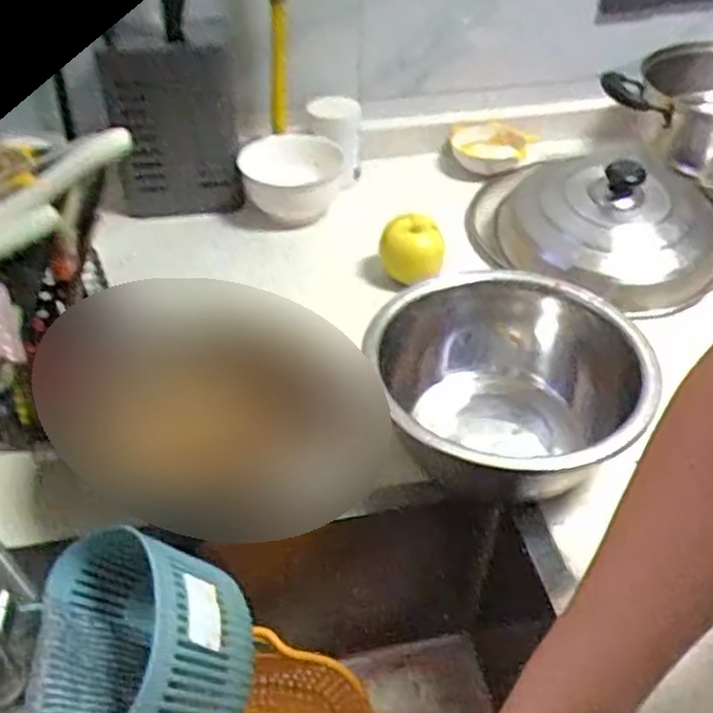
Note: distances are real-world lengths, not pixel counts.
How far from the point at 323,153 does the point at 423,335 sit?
0.364m

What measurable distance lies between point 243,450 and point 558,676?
33.8cm

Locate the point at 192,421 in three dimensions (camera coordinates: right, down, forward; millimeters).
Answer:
(-137, 55, 637)

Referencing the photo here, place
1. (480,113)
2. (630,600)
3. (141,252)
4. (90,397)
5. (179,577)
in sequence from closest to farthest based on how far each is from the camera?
(630,600), (179,577), (90,397), (141,252), (480,113)

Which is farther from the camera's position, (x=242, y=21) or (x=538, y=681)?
(x=242, y=21)

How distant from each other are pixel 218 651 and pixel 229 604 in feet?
0.151

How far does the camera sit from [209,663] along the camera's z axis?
0.494m

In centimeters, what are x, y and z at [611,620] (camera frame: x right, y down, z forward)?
(13.5, 14.0, 40.5)

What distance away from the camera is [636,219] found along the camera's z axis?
79.3cm

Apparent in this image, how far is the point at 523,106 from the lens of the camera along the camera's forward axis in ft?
3.407

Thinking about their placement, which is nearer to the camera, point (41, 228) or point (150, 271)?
point (41, 228)

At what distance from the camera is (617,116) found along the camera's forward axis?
106.9 cm

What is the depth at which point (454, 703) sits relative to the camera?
69.7 cm

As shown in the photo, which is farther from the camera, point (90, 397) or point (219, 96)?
point (219, 96)

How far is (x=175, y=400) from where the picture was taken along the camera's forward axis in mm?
634

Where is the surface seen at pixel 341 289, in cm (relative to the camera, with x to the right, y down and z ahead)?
(-1.9, -8.6, 97.4)

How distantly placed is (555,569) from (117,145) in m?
0.517

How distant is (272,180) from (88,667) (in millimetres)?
595

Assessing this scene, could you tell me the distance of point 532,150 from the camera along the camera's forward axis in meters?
1.022

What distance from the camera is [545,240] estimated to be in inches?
32.80

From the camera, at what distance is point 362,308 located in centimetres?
98.2

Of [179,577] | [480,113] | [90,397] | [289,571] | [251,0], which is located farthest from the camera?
[480,113]

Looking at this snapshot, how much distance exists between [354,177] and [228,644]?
65.4 cm
